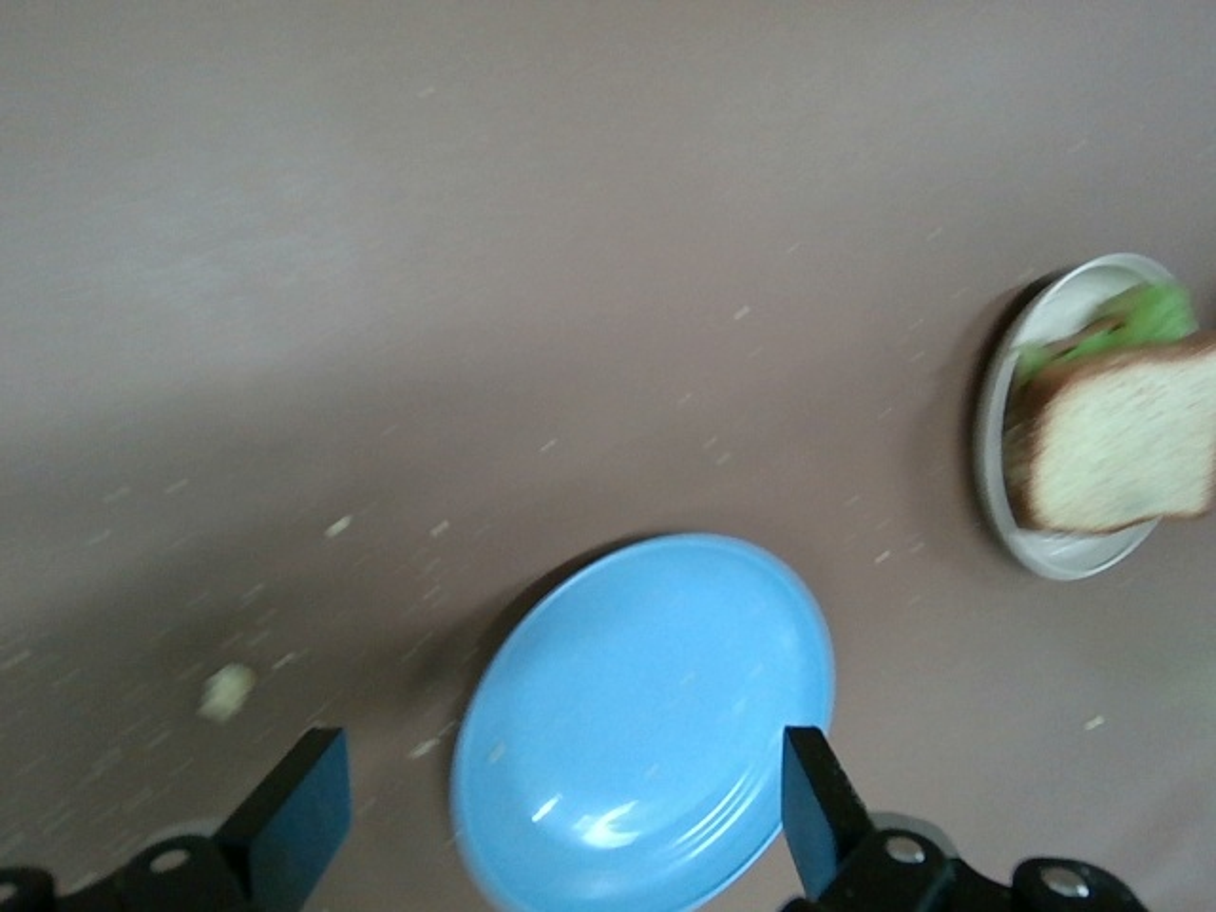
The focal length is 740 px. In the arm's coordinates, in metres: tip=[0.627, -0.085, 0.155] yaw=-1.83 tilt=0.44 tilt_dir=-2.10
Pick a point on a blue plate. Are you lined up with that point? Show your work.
Blue plate: at (618, 764)
Where the gripper would land: (432, 546)
Offset right in the picture ≈ 0.079 m
Offset up in the picture ≈ -0.122 m
Picture right, in the arm's axes = (cos(yaw), sin(yaw)) = (cos(-1.83), sin(-1.83)) = (-0.256, -0.967)
Picture up, in the arm's axes = (-sin(yaw), cos(yaw)) = (0.967, -0.256)
Move = offset right × picture right + offset up × picture up = 0.079 × (-0.256, -0.967) + (-0.122) × (0.967, -0.256) = (-0.138, -0.045) m
Target = tip + move = (0.627, -0.085) + (-0.138, -0.045) = (0.489, -0.130) m
Length of the move = √((-0.138)² + (-0.045)²) = 0.145 m
Lined up (within 0.02 m)? 0.145 ≥ 0.02, so no
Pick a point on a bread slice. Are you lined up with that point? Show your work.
Bread slice: at (1108, 432)
Where the gripper would land: (432, 546)
Offset right in the picture ≈ 0.353 m
Offset up in the picture ≈ 0.025 m
Picture right, in the arm's axes = (cos(yaw), sin(yaw)) = (cos(-1.83), sin(-1.83)) = (-0.256, -0.967)
Picture up, in the arm's axes = (-sin(yaw), cos(yaw)) = (0.967, -0.256)
Move = offset right × picture right + offset up × picture up = 0.353 × (-0.256, -0.967) + 0.025 × (0.967, -0.256) = (-0.066, -0.348) m
Target = tip + move = (0.627, -0.085) + (-0.066, -0.348) = (0.561, -0.433) m
Length of the move = √((-0.066)² + (-0.348)²) = 0.354 m
Lined up (within 0.02 m)? 0.354 ≥ 0.02, so no
